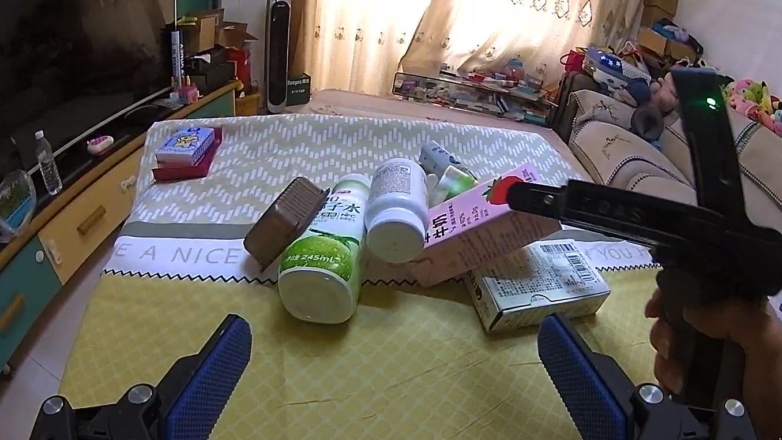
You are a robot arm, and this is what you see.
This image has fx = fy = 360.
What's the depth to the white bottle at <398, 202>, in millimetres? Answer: Depth: 244mm.
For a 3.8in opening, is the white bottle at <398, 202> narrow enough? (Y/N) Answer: Y
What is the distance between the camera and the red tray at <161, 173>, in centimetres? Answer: The depth is 34.9cm.
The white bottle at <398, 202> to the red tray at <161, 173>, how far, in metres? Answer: Roughly 0.294m.
